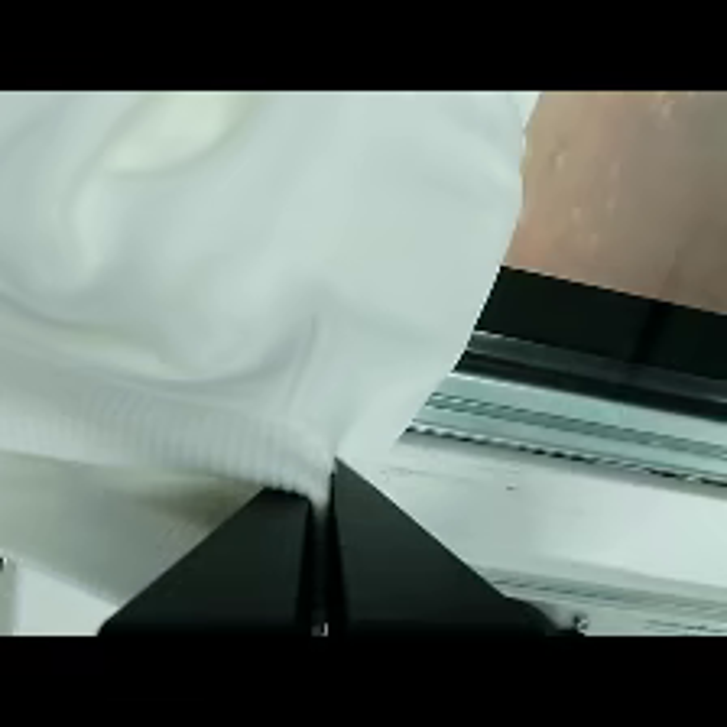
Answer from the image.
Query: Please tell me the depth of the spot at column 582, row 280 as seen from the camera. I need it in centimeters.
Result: 38.7
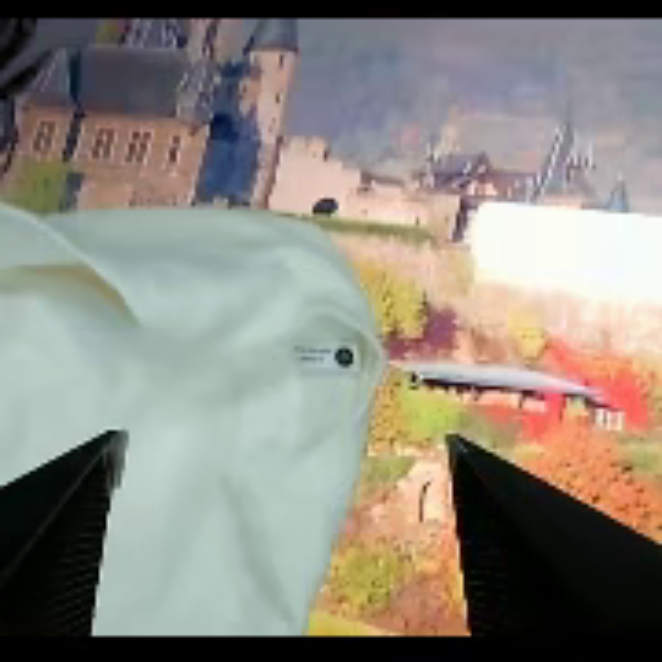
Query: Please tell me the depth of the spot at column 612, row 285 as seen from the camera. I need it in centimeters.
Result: 45.7
